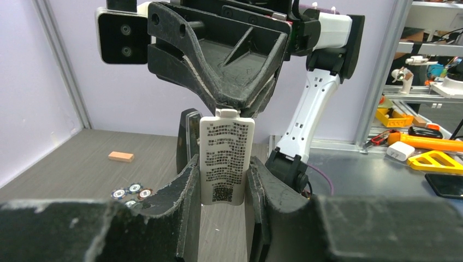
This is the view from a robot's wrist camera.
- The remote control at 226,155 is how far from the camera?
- 11.1 centimetres.
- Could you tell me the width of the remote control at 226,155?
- 2.3 centimetres.
